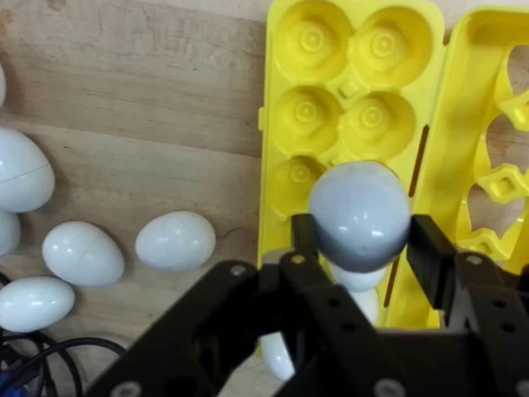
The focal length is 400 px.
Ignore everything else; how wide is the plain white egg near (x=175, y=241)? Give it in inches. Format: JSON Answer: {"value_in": 2.3}
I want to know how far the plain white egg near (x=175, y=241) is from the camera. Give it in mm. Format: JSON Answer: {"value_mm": 293}
